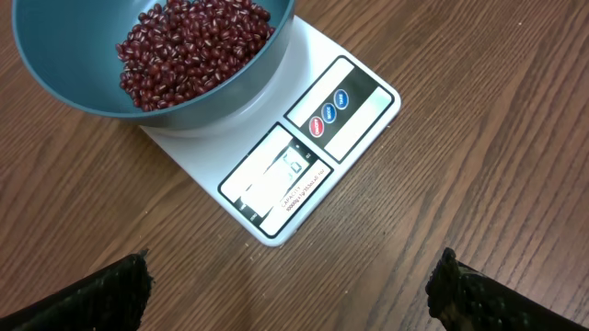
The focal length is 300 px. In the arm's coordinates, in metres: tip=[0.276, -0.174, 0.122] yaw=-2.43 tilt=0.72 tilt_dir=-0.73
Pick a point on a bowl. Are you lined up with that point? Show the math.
Bowl: pixel (70, 31)
Going straight down, the gripper lands at: (314, 257)
Offset right in the image ~ -0.157 m
Offset up in the image ~ 0.145 m
Image right, in the arm's axes = (cos(yaw), sin(yaw)) = (cos(-2.43), sin(-2.43)) = (-0.757, -0.653)
Image up, in the arm's axes = (-sin(yaw), cos(yaw)) = (0.653, -0.757)
Move = offset right * image right + offset up * image up = -0.157 * (-0.757, -0.653) + 0.145 * (0.653, -0.757) = (0.214, -0.007) m
Goal = tip + move = (0.276, -0.174) + (0.214, -0.007) = (0.490, -0.181) m
Length of the move = sqrt(0.214**2 + (-0.007)**2) = 0.214 m
Lined up (within 0.02 m)? 0.214 >= 0.02, so no
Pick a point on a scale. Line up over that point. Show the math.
Scale: pixel (267, 159)
Going straight down, the gripper lands at: (314, 257)
Offset right in the image ~ -0.033 m
Offset up in the image ~ 0.069 m
Image right, in the arm's axes = (cos(yaw), sin(yaw)) = (cos(-2.43), sin(-2.43)) = (-0.757, -0.653)
Image up, in the arm's axes = (-sin(yaw), cos(yaw)) = (0.653, -0.757)
Move = offset right * image right + offset up * image up = -0.033 * (-0.757, -0.653) + 0.069 * (0.653, -0.757) = (0.070, -0.031) m
Goal = tip + move = (0.276, -0.174) + (0.070, -0.031) = (0.346, -0.205) m
Length of the move = sqrt(0.070**2 + (-0.031)**2) = 0.077 m
Lined up before the move (within 0.02 m)? 0.077 >= 0.02, so no
